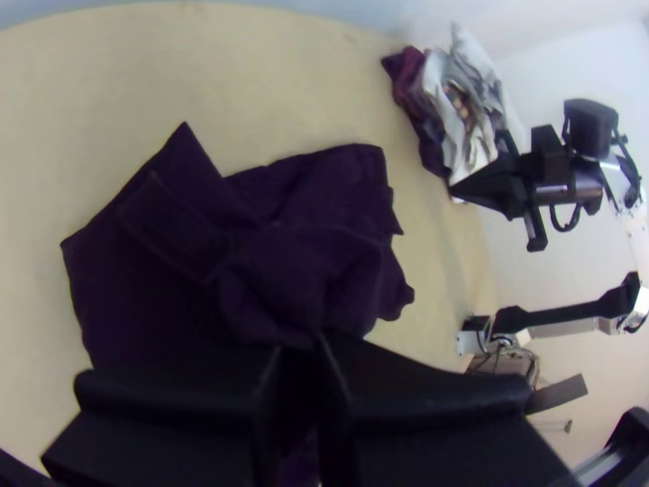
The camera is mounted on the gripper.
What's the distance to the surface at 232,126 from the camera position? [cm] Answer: 30.6 cm
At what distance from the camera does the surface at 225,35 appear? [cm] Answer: 31.2 cm
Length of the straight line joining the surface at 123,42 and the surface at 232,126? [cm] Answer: 16.2 cm
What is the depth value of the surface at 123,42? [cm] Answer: 22.4 cm
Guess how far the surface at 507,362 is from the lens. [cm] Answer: 101.8 cm
